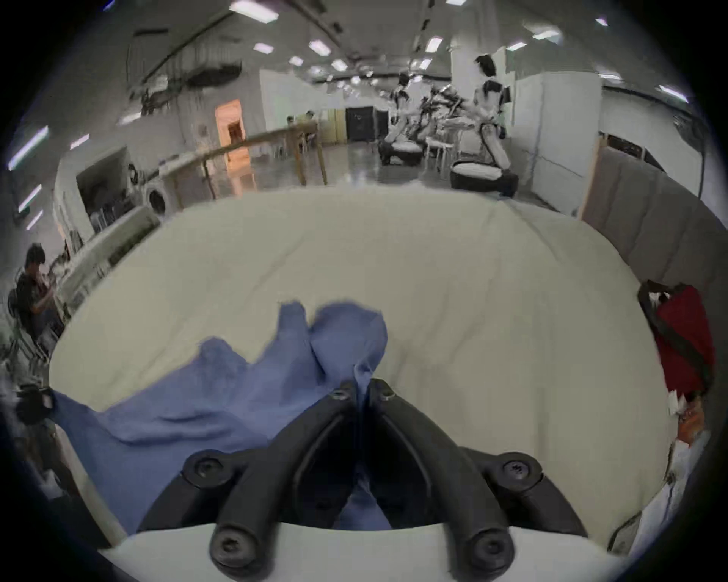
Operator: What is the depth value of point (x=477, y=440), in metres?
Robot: Approximately 0.15 metres.
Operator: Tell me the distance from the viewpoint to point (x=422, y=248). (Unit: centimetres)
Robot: It's roughly 38 centimetres from the lens.
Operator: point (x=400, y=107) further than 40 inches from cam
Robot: yes
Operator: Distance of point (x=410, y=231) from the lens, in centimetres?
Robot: Depth: 44 centimetres.
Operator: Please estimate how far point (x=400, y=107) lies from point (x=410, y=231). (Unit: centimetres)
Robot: 320 centimetres
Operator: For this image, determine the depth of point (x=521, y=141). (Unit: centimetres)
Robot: 199 centimetres from the camera.
